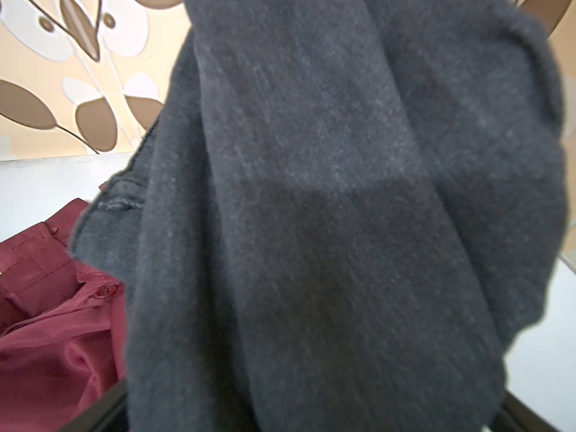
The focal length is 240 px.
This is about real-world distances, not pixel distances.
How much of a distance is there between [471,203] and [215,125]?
71mm

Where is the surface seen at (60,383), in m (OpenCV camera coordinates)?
(-0.123, 0.085, 0.145)

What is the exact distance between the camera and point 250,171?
0.065 meters

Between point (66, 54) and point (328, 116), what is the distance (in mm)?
520

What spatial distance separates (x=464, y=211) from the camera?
2.40 inches

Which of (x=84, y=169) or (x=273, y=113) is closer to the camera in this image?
(x=273, y=113)

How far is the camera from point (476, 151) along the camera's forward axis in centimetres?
5.9

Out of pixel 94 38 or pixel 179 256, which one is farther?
pixel 94 38

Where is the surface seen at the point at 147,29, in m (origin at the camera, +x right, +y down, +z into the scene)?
(-0.206, -0.260, 0.371)

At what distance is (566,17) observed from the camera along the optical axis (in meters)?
0.244

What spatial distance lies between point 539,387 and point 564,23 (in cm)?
36.2

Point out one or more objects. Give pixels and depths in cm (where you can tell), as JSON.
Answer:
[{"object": "maroon garment", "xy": [36, 317]}, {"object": "dark grey garment", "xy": [328, 188], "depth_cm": 6.7}]

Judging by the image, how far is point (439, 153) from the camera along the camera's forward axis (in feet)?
0.205

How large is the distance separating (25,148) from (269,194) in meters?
0.653

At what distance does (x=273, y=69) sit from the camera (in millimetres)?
70

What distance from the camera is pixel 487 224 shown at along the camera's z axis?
60 millimetres

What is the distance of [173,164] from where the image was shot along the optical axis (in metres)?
0.070

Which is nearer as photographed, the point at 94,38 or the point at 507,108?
the point at 507,108
